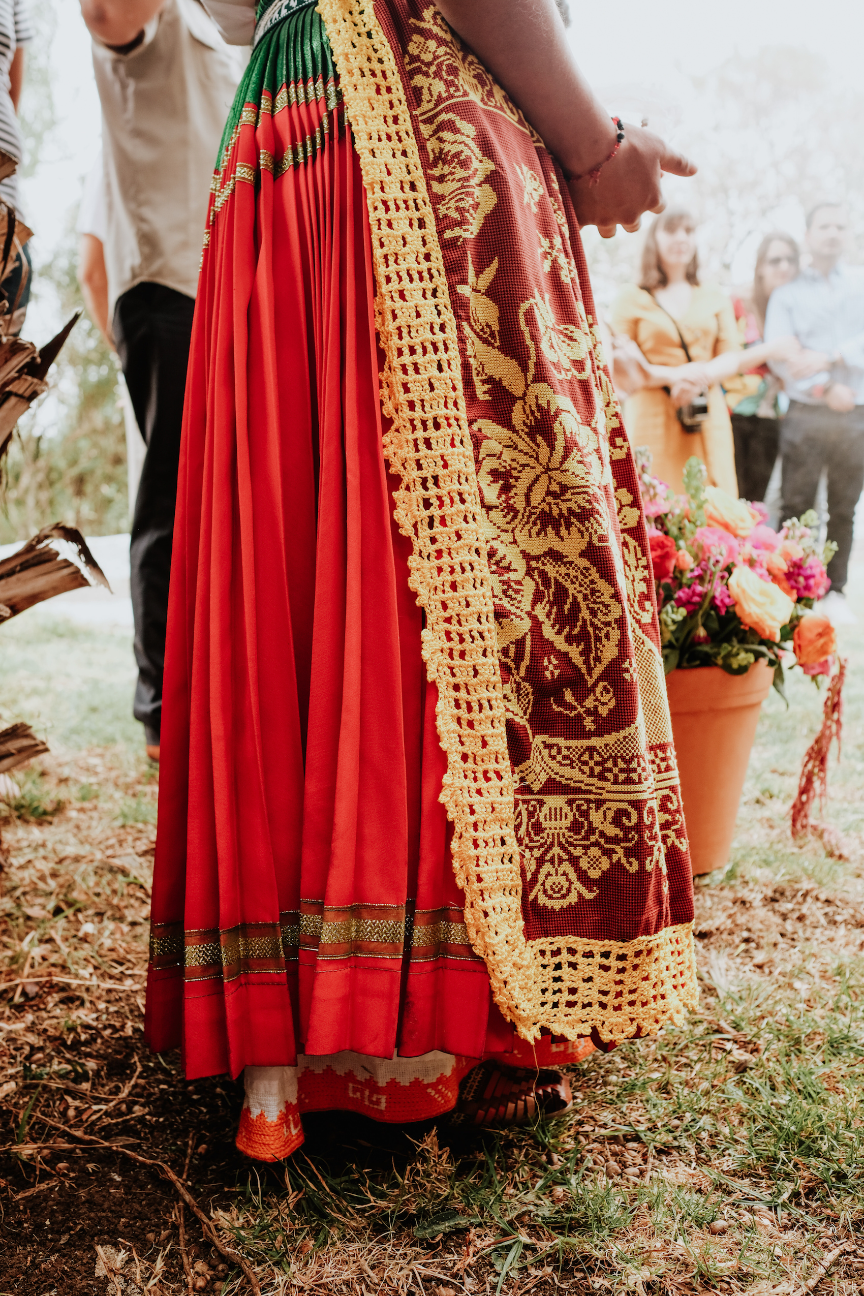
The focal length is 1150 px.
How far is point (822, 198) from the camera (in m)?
3.604
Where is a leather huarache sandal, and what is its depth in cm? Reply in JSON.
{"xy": [509, 1096], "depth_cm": 126.5}
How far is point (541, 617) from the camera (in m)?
1.191
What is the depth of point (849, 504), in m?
3.444
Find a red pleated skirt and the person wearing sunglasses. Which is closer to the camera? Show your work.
Red pleated skirt: at (302, 664), depth ~ 119.4 cm
Person wearing sunglasses: at (758, 377), depth ~ 337.2 cm
Depths: 119.4 < 337.2
Closer to the camera: red pleated skirt
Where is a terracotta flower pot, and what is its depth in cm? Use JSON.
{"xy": [713, 752], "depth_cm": 176.3}
